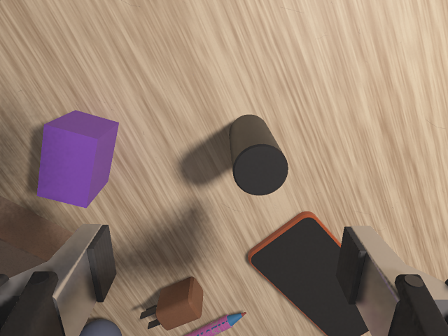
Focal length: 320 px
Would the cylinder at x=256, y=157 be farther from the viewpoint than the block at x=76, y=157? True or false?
false

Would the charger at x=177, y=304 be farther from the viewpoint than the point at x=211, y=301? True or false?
false

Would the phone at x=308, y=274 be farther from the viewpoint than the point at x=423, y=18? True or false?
true

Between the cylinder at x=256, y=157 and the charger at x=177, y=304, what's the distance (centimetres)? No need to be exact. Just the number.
16

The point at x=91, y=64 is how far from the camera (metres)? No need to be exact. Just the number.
0.22

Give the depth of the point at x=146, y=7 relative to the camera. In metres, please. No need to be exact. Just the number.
0.21

